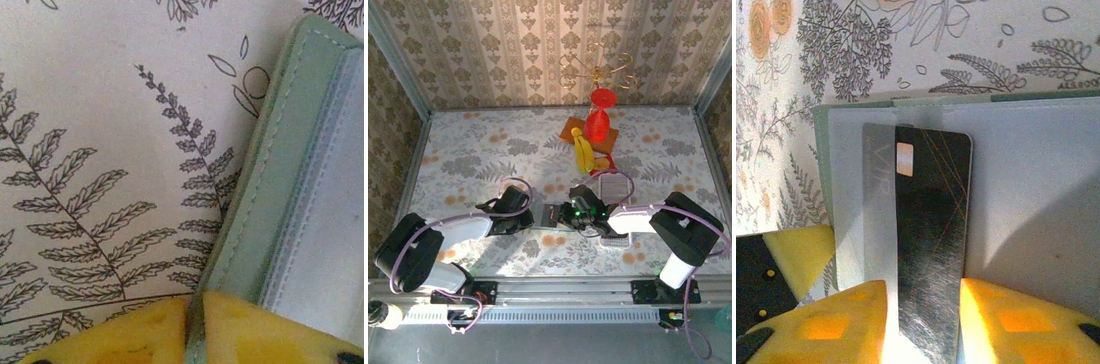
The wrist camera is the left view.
> In this wrist-cam shot, is the sage-green card holder located at (264, 188) on the left or the right side of the fingers?
right
